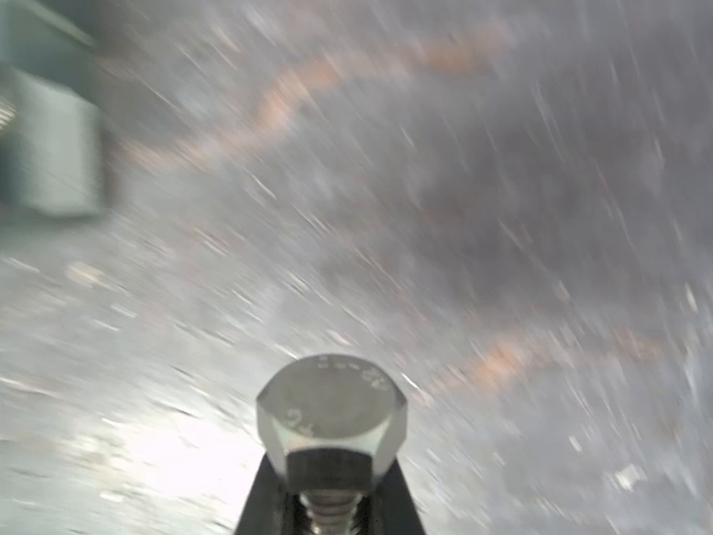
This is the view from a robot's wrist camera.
1. Depth reading at the spot at pixel 160,172 in millimetres? Number only.
163
2. What's the z-distance of the spot at pixel 489,502 from the camera in millimetres? Number only.
172
3. Checking: how far is the spot at pixel 200,120 from the spot at pixel 422,259 in millimetres? Number only.
91
4. In this photo, does the spot at pixel 350,47 lie less than 80 millimeters from the point the shot was taken from? Answer yes or no.
no
5. How far back from the lens is the spot at pixel 634,414 in millimetres? Number only.
166
6. Please report the distance between the lens and the spot at pixel 200,120. In millimetres, please. Number only.
160
